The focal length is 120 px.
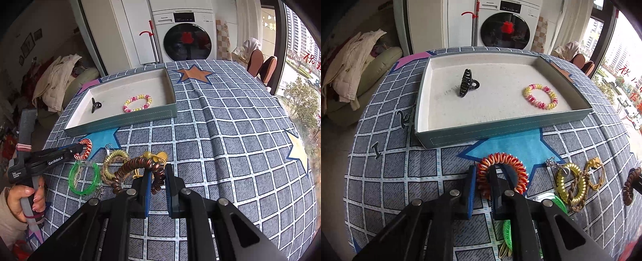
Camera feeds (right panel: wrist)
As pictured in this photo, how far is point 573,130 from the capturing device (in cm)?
17.3

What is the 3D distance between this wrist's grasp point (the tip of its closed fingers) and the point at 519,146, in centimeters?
5.5

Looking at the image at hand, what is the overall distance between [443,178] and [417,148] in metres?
0.05

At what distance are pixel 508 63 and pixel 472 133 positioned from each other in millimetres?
245

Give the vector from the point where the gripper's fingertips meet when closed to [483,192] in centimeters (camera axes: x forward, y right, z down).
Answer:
(-1.5, 0.0, 2.0)

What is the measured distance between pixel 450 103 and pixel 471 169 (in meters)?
0.11

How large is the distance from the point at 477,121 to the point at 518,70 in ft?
0.63

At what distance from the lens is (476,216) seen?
105 mm

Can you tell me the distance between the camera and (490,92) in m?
0.20

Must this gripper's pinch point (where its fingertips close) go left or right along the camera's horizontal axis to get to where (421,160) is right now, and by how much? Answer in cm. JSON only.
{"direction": "left", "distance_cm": 7.2}

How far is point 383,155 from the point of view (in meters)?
0.13

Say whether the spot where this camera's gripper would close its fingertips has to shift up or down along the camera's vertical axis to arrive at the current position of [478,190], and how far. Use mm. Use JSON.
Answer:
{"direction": "down", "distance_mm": 20}

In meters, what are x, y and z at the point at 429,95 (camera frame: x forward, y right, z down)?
(0.188, -0.091, -0.070)

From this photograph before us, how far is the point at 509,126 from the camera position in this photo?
138mm

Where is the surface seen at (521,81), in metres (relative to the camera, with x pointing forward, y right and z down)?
(0.227, 0.080, -0.113)

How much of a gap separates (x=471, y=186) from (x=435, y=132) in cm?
6.2

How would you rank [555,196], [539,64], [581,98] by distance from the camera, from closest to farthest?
[555,196] < [581,98] < [539,64]

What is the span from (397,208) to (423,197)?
1.58 inches

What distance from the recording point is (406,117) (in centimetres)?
16.3

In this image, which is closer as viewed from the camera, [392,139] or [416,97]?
[392,139]

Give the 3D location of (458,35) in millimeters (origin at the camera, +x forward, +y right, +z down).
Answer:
(889, -236, -992)

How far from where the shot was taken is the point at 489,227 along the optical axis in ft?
0.33

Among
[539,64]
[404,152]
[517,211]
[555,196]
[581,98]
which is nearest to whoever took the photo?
[517,211]

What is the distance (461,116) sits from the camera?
16.6 centimetres

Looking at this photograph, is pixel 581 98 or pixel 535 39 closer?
pixel 581 98

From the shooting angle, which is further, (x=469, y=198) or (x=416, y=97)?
(x=416, y=97)

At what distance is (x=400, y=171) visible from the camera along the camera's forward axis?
0.12 meters
